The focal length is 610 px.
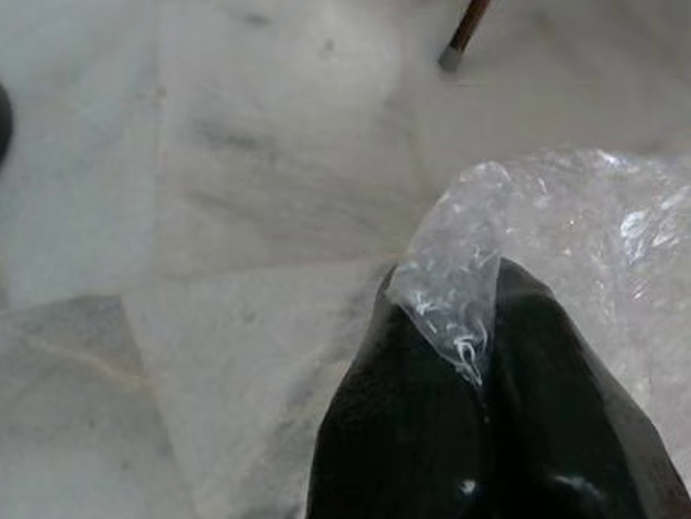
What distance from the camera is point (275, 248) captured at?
2.342 feet

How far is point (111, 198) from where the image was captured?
751mm

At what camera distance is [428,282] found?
0.240ft

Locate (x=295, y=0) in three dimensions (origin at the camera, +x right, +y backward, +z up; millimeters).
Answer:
(-67, -807, 344)

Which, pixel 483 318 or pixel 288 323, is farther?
pixel 288 323

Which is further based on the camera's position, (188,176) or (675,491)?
(188,176)

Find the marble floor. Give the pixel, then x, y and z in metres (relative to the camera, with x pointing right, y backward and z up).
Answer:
[257, 164], at (-0.107, -0.750, 0.116)

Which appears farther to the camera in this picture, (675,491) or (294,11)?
(294,11)

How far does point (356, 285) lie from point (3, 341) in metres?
0.412

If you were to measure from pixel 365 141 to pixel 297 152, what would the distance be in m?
0.086

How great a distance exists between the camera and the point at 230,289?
27.67 inches

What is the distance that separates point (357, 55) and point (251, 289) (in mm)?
335

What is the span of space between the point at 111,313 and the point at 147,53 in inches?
13.56

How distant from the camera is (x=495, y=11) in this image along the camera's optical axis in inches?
31.55

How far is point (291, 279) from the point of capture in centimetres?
70.2

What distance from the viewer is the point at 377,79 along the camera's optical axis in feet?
2.565

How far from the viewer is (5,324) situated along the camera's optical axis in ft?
2.370

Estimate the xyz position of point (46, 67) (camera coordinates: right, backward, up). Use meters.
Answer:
(-0.396, -0.811, 0.254)
